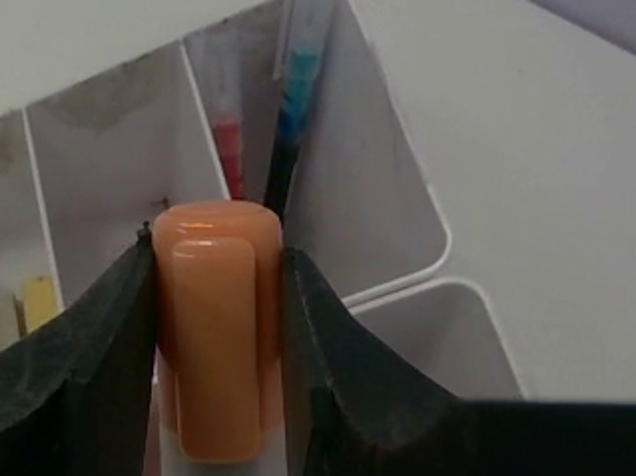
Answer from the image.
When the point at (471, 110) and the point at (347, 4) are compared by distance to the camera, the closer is the point at (347, 4).
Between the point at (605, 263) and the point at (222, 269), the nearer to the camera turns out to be the point at (222, 269).
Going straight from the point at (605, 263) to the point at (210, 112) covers 0.215 metres.
